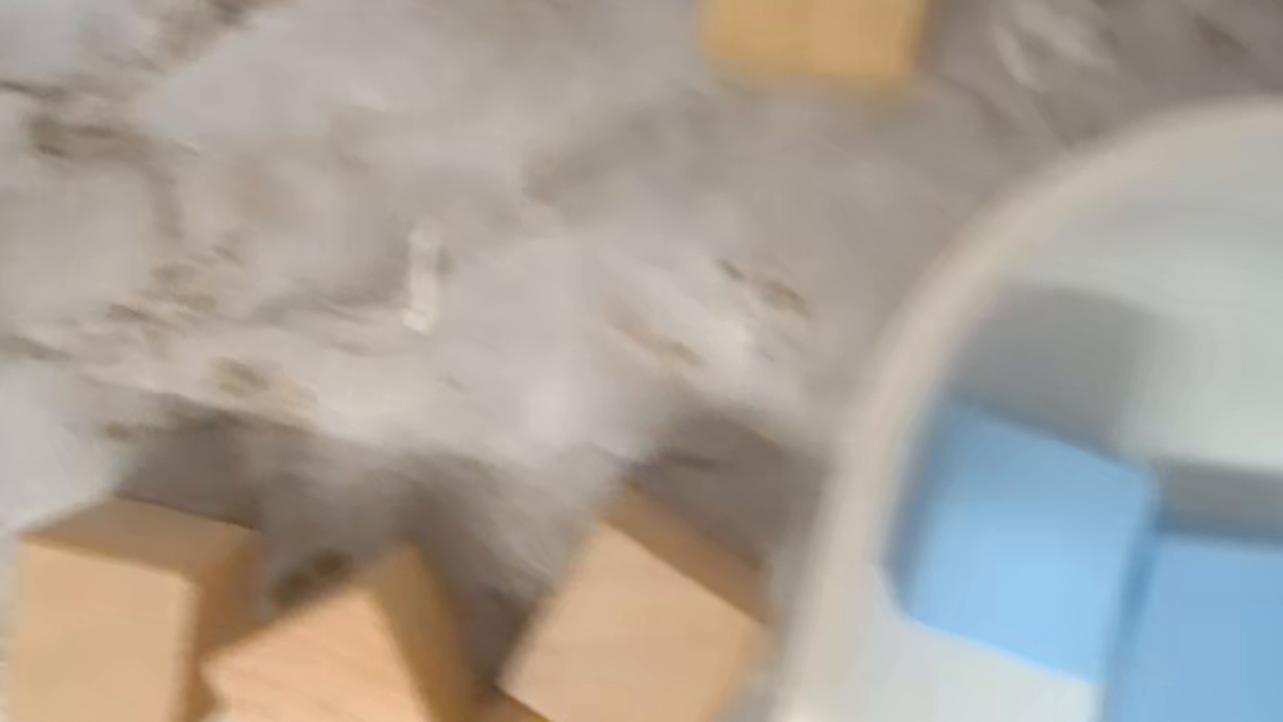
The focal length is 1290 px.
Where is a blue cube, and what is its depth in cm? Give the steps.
Location: (1027, 516)
Edge pixels: (982, 644), (1058, 437)
Apparent size = √((1058 − 982)² + (644 − 437)²) = 221 px
True size ≈ 2.9 cm
Depth = focal length × true size ÷ apparent size = 1290 × 2.9 ÷ 221 = 16.9 cm
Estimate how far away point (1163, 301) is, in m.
0.209
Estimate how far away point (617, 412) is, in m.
0.217
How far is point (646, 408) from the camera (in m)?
0.217
